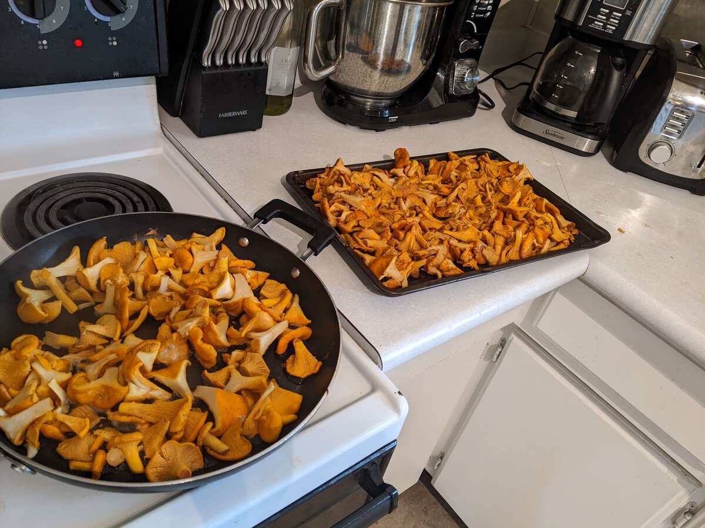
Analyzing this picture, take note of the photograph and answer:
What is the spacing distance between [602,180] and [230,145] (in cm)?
71

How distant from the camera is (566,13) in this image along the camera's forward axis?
1.01m

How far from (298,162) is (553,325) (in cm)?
51

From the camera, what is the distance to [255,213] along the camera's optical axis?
69 cm

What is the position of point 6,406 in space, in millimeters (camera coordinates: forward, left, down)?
(432, 281, 116)

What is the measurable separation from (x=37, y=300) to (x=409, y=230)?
46 centimetres

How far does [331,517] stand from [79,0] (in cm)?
68

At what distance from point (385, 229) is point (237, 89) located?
0.35 metres

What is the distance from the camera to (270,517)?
19.6 inches

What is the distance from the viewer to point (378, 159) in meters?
0.95

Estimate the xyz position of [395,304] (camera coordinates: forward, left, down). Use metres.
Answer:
(0.67, -0.05, 0.05)

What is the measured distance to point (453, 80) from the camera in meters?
1.09

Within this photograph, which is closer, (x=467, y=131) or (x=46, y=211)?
(x=46, y=211)

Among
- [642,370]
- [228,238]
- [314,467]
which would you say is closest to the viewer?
[314,467]

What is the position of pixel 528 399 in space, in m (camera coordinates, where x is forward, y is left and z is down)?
(0.98, -0.32, 0.25)

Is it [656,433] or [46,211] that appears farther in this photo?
[656,433]

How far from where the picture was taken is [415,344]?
24.5 inches

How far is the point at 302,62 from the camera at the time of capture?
108cm

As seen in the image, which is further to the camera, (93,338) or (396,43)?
(396,43)

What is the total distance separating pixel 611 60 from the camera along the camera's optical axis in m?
1.01

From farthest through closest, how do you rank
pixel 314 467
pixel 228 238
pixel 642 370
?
pixel 642 370 > pixel 228 238 > pixel 314 467

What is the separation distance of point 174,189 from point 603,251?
668 mm

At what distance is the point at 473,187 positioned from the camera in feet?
2.90
